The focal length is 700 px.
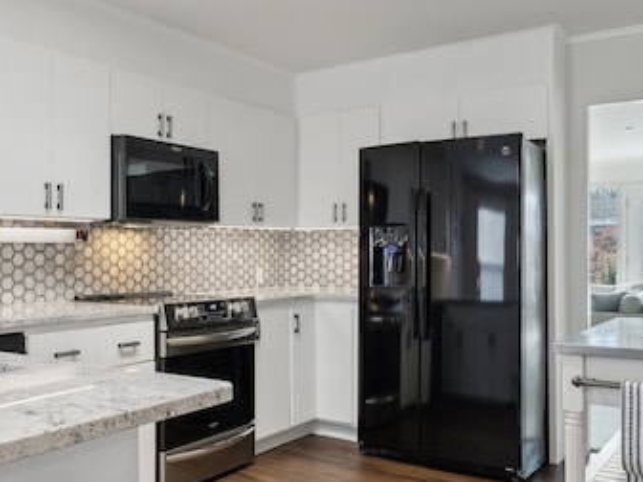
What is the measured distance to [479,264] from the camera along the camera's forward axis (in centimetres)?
384

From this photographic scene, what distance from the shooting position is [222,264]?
14.9 feet

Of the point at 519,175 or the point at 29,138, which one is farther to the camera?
the point at 519,175

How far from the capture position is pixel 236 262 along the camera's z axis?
4666mm

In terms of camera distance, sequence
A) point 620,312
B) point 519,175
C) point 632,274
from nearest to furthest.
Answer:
1. point 519,175
2. point 620,312
3. point 632,274

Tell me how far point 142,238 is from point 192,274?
48 cm

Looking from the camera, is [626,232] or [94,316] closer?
[94,316]

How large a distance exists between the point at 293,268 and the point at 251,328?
1364 millimetres

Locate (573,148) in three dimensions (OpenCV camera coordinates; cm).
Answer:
(145, -54, 437)

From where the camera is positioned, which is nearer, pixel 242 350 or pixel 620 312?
pixel 242 350

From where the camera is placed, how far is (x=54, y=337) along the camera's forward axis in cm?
272

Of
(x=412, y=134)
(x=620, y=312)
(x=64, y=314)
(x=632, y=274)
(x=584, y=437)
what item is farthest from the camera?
(x=632, y=274)

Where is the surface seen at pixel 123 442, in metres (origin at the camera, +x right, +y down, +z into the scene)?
(-0.40, 0.40, 1.36)

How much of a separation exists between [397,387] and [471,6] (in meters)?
2.08

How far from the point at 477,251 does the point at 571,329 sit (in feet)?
3.09

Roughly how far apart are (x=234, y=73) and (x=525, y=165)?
1841mm

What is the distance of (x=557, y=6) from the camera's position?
380 centimetres

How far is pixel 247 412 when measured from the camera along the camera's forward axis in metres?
3.86

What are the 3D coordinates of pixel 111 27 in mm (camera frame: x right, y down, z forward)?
(-1077, -1095, 3513)

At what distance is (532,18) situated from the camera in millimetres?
3974

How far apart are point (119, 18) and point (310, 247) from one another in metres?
2.20

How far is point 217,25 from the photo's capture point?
3881 millimetres

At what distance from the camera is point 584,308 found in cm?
431
